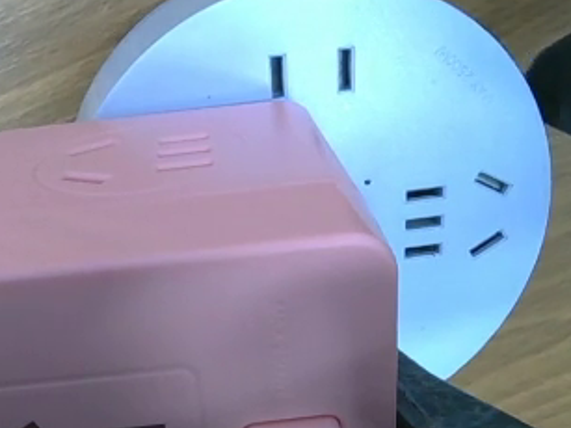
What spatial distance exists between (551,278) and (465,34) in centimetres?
9.8

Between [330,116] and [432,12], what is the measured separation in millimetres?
27

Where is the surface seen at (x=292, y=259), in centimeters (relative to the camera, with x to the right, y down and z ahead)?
(0.1, 0.5, 8.3)

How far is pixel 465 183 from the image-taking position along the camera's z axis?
6.14 inches

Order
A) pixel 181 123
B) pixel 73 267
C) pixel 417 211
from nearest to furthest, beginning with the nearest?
pixel 73 267 < pixel 181 123 < pixel 417 211

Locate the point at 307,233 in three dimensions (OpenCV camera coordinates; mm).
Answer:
(2, 2, 85)

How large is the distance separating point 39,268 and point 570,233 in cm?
17.0

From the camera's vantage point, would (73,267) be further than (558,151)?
No

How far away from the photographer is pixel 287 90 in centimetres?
14.3

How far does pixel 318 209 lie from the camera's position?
9.1 cm

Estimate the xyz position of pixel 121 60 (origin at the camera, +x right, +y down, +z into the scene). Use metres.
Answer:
(-0.033, -0.031, 0.145)

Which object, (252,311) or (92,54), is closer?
(252,311)

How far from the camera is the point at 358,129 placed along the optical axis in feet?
0.485

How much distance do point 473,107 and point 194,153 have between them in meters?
0.064

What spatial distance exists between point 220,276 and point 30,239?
0.025 metres

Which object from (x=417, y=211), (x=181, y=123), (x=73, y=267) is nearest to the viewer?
(x=73, y=267)

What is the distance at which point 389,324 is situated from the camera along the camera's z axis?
88mm

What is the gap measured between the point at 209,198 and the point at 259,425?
0.030 metres

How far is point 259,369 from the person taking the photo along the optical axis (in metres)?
0.086

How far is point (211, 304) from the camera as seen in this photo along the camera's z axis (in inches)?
3.26

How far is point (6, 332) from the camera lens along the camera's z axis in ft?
0.262

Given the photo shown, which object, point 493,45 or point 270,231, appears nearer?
point 270,231

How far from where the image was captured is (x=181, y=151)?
0.116 metres
